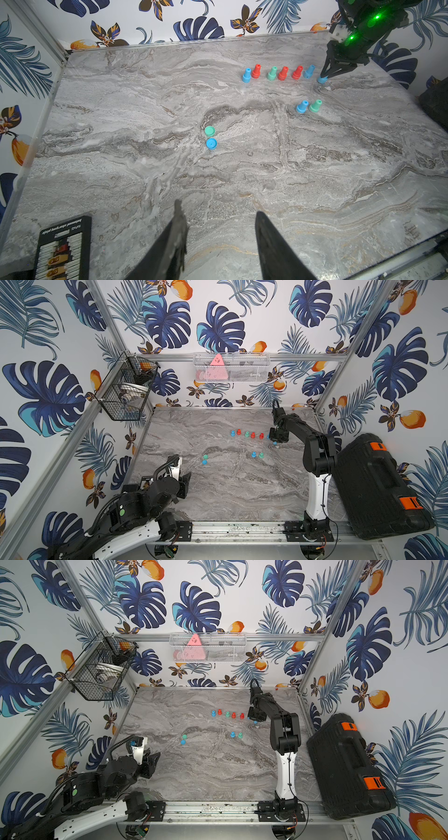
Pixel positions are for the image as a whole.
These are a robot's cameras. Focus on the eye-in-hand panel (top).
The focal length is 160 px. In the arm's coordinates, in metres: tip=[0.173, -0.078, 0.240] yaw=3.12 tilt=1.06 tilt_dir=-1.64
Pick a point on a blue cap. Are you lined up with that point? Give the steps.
Blue cap: at (211, 144)
Going straight down, the gripper lands at: (208, 235)
Gap right in the image ≈ -0.002 m
Gap up in the image ≈ 0.177 m
Image right, in the arm's axes = (cos(yaw), sin(yaw)) = (cos(3.12), sin(3.12)) = (-1.000, 0.022)
Image up, in the arm's axes = (-sin(yaw), cos(yaw)) = (-0.022, -1.000)
Move = gap right * image right + gap up * image up = -0.002 * (-1.000, 0.022) + 0.177 * (-0.022, -1.000) = (-0.002, -0.177) m
Target = tip + move = (0.173, -0.078) + (-0.002, -0.177) = (0.171, -0.255) m
Distance to move = sqrt((-0.002)^2 + (-0.177)^2) = 0.177 m
Lined up (within 0.02 m)? 0.177 >= 0.02, so no
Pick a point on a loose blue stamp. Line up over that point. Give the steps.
Loose blue stamp: at (301, 106)
Going straight down, the gripper lands at: (208, 235)
Gap right in the image ≈ 0.249 m
Gap up in the image ≈ 0.289 m
Image right, in the arm's axes = (cos(yaw), sin(yaw)) = (cos(3.12), sin(3.12)) = (-1.000, 0.022)
Image up, in the arm's axes = (-sin(yaw), cos(yaw)) = (-0.022, -1.000)
Move = gap right * image right + gap up * image up = 0.249 * (-1.000, 0.022) + 0.289 * (-0.022, -1.000) = (-0.255, -0.284) m
Target = tip + move = (0.173, -0.078) + (-0.255, -0.284) = (-0.082, -0.362) m
Distance to move = sqrt((-0.255)^2 + (-0.284)^2) = 0.382 m
Already lined up (within 0.02 m)? 0.382 >= 0.02, so no
